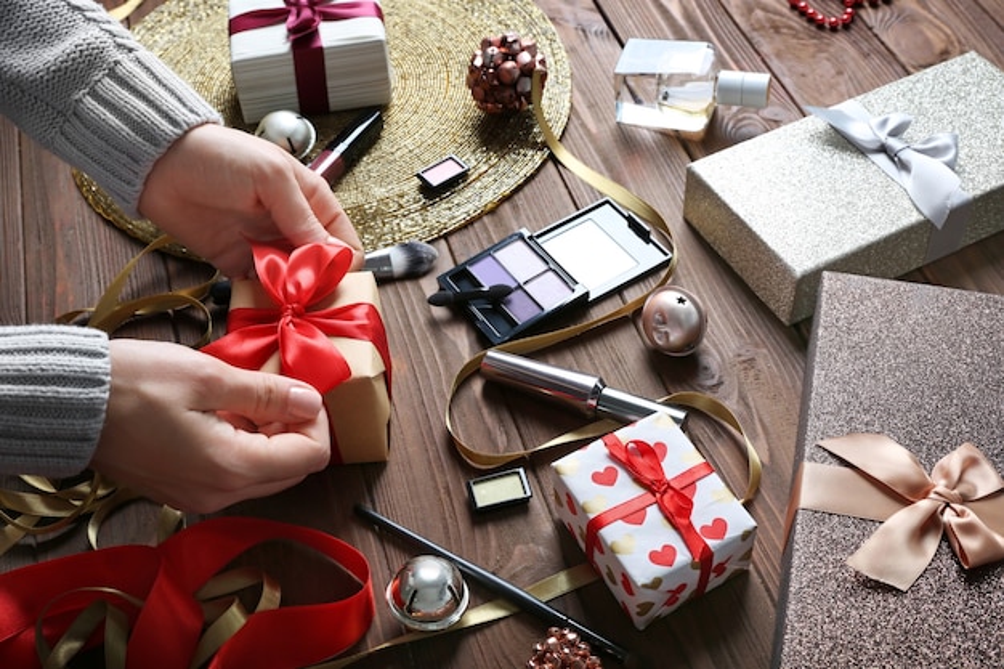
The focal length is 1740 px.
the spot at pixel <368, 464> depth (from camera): 87 cm
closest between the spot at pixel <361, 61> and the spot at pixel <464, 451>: the spot at pixel <464, 451>
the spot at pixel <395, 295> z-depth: 94 cm
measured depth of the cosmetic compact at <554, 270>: 94 cm
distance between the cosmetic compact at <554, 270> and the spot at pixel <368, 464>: 16 cm
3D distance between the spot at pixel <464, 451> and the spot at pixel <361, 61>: 28 cm
